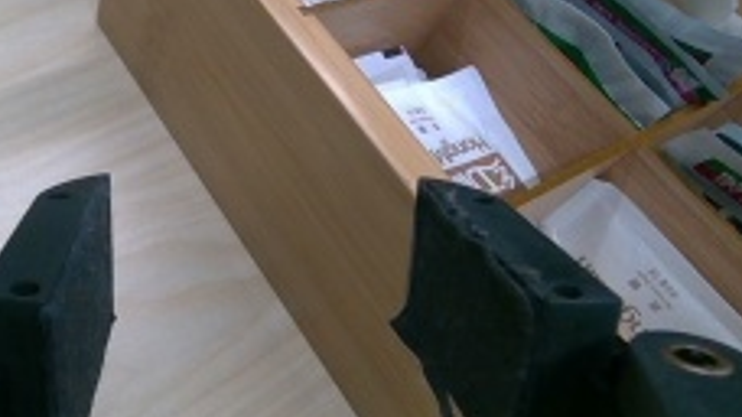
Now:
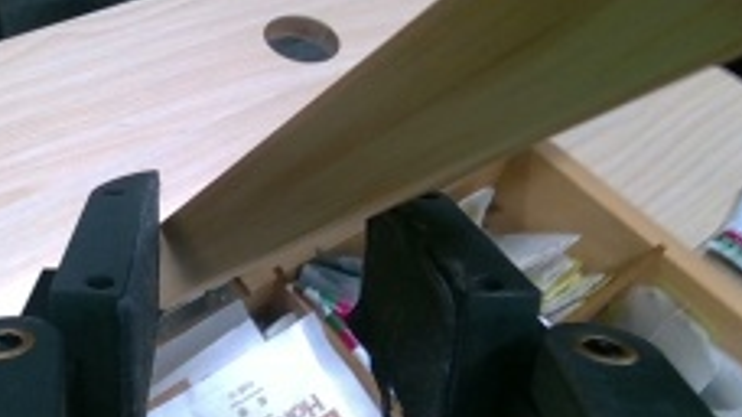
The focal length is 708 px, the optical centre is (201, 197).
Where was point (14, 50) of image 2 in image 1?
out of view
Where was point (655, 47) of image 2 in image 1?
on the gripper
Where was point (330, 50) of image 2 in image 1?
out of view
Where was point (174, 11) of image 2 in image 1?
out of view
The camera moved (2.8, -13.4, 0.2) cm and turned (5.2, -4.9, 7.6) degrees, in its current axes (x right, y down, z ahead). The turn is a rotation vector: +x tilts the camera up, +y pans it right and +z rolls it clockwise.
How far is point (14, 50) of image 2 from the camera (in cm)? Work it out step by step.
Same point in image 1: out of view, so can't triangulate
Estimated depth ≈ 42.3 cm
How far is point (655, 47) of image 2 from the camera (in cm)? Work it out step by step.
Same point in image 1: it moves with the camera, so can't triangulate
Estimated depth ≈ 4.7 cm
